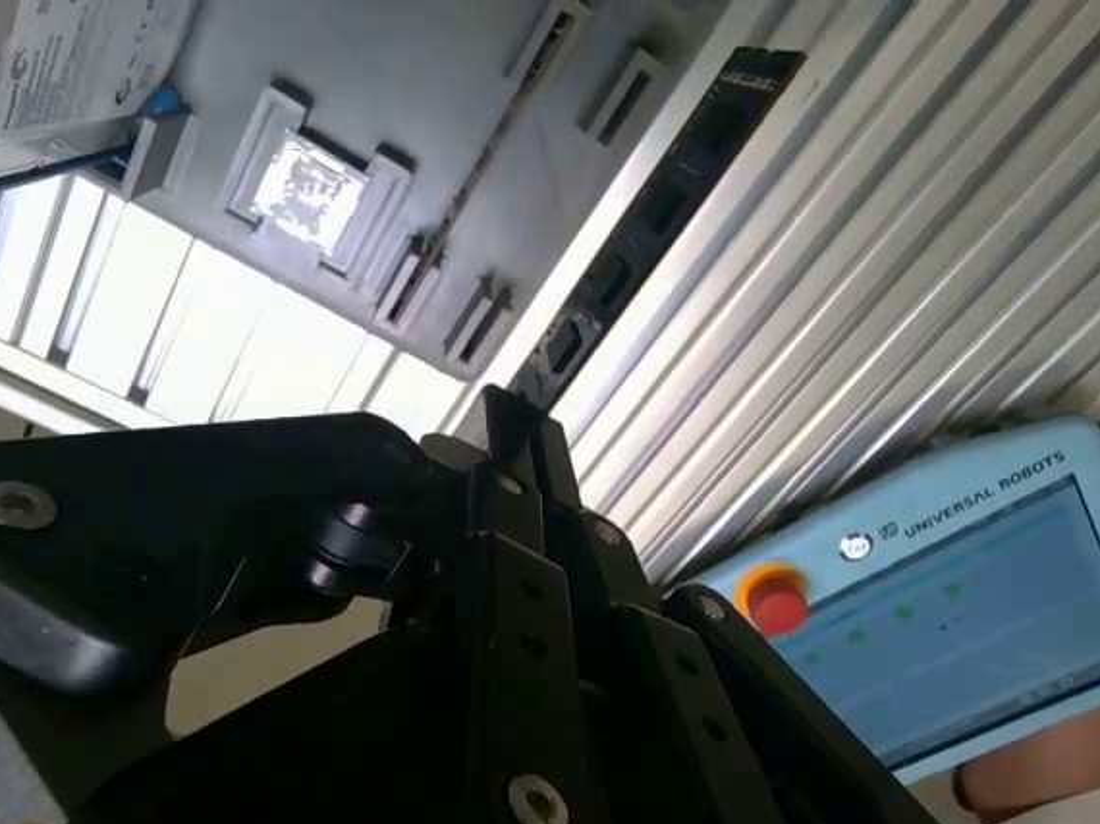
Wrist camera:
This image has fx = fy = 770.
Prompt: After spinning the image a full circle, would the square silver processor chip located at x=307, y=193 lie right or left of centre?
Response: Left

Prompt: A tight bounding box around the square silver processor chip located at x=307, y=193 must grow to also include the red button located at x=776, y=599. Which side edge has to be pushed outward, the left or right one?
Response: Right

